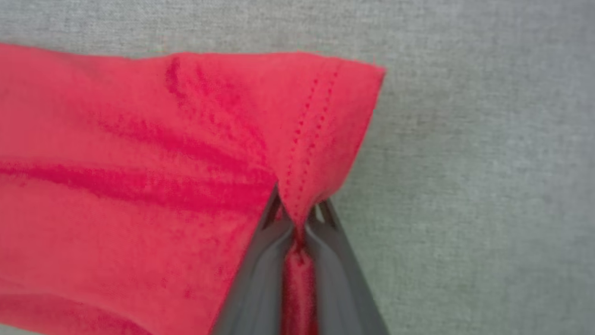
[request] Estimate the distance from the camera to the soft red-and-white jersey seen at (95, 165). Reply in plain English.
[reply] The soft red-and-white jersey seen at (95, 165) appears at a camera distance of 11.9 centimetres.
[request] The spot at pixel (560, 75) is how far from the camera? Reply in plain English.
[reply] The depth of the spot at pixel (560, 75) is 11.5 centimetres.
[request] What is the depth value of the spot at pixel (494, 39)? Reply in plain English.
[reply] The camera sees the spot at pixel (494, 39) at a depth of 11.7 centimetres.
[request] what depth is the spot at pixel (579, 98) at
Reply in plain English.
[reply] The distance from the camera to the spot at pixel (579, 98) is 11.4 centimetres.
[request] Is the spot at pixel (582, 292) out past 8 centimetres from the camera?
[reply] yes
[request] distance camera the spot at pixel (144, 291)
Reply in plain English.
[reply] The camera is separated from the spot at pixel (144, 291) by 11.6 centimetres.
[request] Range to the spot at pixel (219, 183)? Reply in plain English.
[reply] Judging by eye, the spot at pixel (219, 183) is 12.0 centimetres from the camera.
